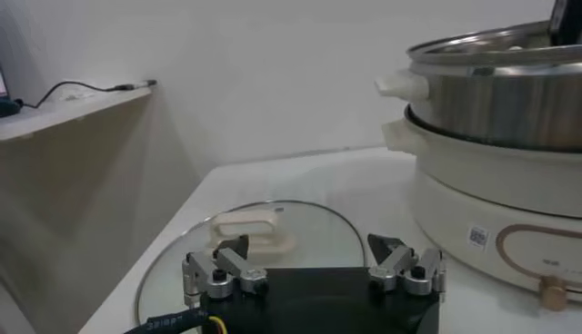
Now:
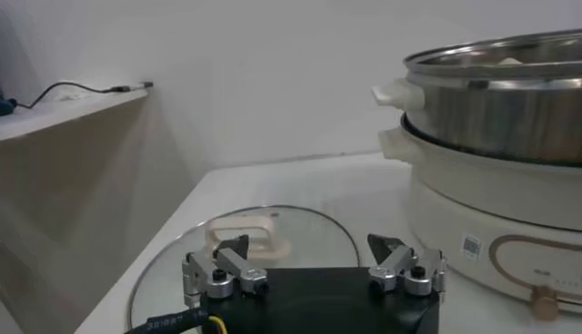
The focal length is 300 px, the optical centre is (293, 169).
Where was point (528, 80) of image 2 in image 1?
[535, 65]
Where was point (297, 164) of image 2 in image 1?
[301, 159]
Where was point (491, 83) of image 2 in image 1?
[496, 69]
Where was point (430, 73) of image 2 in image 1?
[434, 62]
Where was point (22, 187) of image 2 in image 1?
[30, 186]
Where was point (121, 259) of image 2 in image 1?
[128, 256]
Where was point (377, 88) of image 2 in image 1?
[380, 79]
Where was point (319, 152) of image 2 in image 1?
[323, 147]
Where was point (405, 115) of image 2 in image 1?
[409, 106]
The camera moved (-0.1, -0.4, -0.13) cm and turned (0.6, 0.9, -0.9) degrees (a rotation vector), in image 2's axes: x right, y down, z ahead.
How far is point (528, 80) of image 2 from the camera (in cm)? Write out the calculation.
In image 1: (535, 65)
Lens distortion: small
Without the rotation = (535, 65) rotated by (-0.6, -0.9, 0.9) degrees = (528, 73)
Parallax in y = 73 − 80 = -7 px, too small to triangulate
Estimated depth ≈ 20.7 cm
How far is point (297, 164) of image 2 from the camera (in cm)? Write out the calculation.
In image 1: (301, 159)
Lens distortion: small
Without the rotation = (301, 159) rotated by (-0.6, -0.9, 0.9) degrees = (296, 162)
Parallax in y = 162 − 164 = -2 px, too small to triangulate
Estimated depth ≈ 67.3 cm
